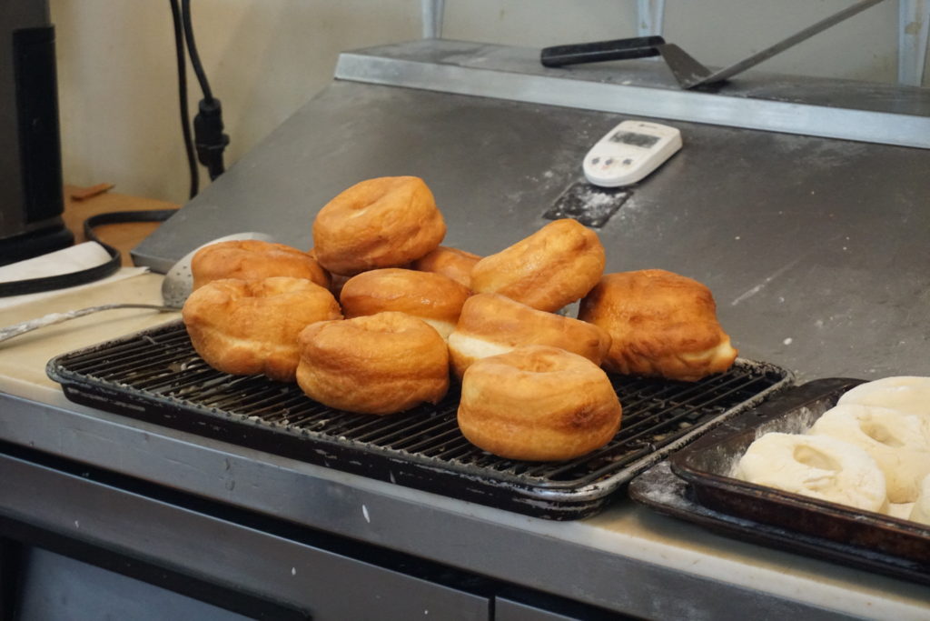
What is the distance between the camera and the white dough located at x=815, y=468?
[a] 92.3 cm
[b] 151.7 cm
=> [a]
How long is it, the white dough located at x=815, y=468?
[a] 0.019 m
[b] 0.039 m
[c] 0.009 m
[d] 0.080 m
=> [d]
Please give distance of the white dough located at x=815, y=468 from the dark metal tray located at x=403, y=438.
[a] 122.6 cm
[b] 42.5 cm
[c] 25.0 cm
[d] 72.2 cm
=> [c]
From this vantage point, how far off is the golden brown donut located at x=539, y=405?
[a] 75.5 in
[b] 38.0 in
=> [b]
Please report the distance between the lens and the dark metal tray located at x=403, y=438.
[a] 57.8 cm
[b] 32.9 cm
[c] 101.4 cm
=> [c]
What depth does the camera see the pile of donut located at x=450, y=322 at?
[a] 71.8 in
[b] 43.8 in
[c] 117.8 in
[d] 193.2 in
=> [b]
